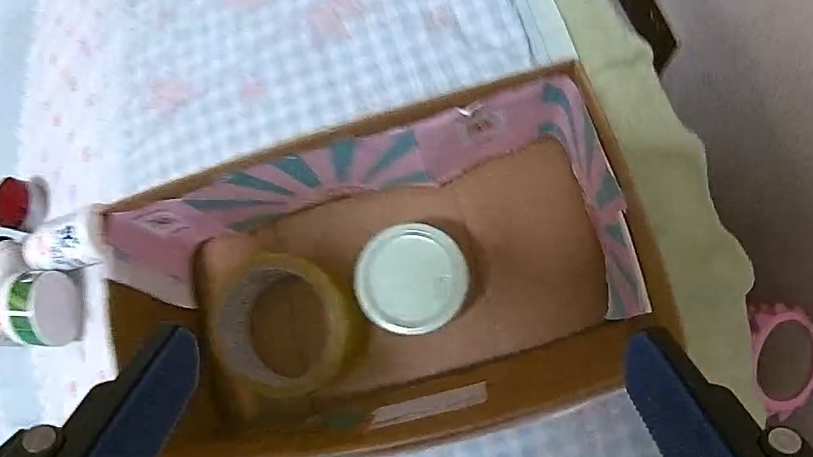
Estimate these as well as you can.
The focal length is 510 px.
From the camera's view, does putting your hand on the right side of the yellowish tape roll and pushing move the yellowish tape roll toward the pale green lid?
no
Would nudging the yellowish tape roll rightward in the camera's view give it more room from the pale green lid?
no
